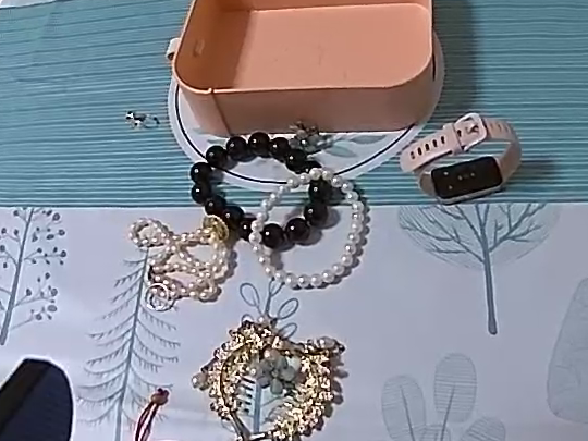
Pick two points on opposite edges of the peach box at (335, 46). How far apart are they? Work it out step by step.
Real span ~ 18.9 cm
Endpoints: (175, 52), (434, 43)
Span in the image = sqrt((434 - 175)**2 + (52 - 43)**2) = 259 px
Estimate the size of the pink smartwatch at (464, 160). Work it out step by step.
Real span ~ 6.5 cm
Endpoints: (419, 185), (516, 134)
Span in the image = sqrt((516 - 419)**2 + (185 - 134)**2) = 110 px
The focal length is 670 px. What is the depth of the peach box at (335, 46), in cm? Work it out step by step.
Distance = focal length * real span / span in the image = 670 * 18.9 / 259 = 48.9 cm
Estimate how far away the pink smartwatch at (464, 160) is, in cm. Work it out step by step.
Distance = focal length * real span / span in the image = 670 * 6.5 / 110 = 39.6 cm
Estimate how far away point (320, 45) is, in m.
0.500
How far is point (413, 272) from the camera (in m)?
0.387
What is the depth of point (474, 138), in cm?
36.9
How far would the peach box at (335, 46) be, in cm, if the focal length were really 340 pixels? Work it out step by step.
Distance = focal length * real span / span in the image = 340 * 18.9 / 259 = 24.8 cm
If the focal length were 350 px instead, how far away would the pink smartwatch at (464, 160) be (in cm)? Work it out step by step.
Distance = focal length * real span / span in the image = 350 * 6.5 / 110 = 20.7 cm
